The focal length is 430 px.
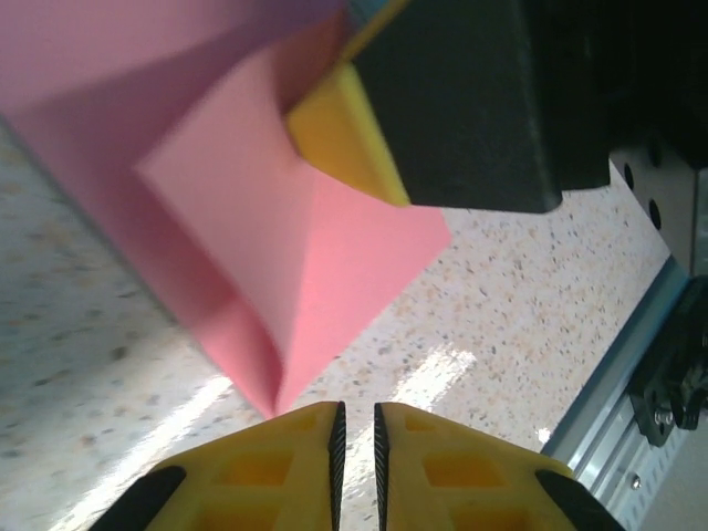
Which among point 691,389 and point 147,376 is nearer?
point 147,376

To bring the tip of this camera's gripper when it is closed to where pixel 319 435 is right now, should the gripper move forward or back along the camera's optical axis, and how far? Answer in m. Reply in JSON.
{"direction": "back", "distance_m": 0.020}

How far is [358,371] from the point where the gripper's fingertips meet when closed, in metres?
0.063

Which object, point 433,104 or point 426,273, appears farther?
point 426,273

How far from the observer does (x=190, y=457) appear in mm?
65

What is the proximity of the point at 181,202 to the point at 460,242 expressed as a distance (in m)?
0.111

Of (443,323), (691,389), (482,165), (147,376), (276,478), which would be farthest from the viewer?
(691,389)

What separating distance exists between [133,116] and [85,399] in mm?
72

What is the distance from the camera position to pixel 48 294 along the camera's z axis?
0.101 meters

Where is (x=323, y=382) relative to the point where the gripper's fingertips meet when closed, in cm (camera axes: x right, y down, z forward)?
(-1.2, 0.6, 5.5)

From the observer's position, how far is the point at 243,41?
0.389 ft

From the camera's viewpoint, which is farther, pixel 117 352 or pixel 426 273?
pixel 426 273

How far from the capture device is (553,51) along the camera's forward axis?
0.269ft

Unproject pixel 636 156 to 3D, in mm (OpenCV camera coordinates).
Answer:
(59, -22, 88)

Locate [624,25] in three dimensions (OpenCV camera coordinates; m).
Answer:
(0.050, -0.044, 0.079)

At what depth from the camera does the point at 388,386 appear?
165 mm

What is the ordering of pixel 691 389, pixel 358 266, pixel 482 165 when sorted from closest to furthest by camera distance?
pixel 482 165
pixel 358 266
pixel 691 389

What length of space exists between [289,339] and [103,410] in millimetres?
54

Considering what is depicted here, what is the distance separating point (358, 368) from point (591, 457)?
0.669ft

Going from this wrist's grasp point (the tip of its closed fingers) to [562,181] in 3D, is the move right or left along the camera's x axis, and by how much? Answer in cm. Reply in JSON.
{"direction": "right", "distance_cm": 4.6}

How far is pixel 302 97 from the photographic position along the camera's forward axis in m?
0.123

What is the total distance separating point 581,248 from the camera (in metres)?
0.231

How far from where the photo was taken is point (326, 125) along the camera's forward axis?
0.335 feet

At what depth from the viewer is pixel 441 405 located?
18.4 centimetres

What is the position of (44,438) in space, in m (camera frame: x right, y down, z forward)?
(-0.076, 0.042, 0.104)

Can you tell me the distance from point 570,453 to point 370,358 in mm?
175

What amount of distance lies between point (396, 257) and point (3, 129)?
0.382ft
